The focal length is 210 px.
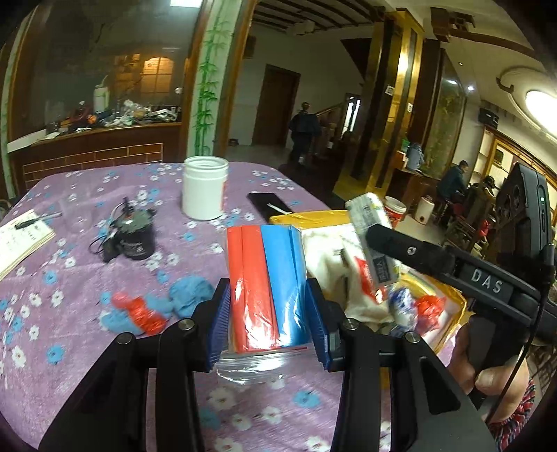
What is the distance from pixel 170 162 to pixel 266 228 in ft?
3.892

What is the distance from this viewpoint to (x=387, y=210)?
85.25 inches

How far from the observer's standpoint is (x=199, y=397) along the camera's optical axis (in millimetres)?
140

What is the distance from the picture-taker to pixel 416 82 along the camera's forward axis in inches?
56.95

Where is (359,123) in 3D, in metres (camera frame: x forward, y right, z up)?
(1.883, 0.952, 1.076)

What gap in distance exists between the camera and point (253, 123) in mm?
4522

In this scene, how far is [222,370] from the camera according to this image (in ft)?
0.319

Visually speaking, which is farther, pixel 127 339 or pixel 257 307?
pixel 257 307

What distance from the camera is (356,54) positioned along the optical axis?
3106 mm

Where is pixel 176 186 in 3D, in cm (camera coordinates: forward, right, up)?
(49.7, -22.7, 10.4)

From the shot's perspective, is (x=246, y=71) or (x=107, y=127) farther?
(x=246, y=71)

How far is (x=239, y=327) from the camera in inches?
3.96

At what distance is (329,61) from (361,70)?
0.868 metres

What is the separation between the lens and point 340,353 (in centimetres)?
6.5

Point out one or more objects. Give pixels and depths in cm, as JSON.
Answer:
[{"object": "red-and-blue plastic-wrapped pack", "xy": [268, 285], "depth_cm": 11.3}]

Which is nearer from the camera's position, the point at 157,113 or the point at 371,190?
the point at 157,113

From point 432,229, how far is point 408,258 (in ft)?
11.838

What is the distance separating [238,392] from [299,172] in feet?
10.492
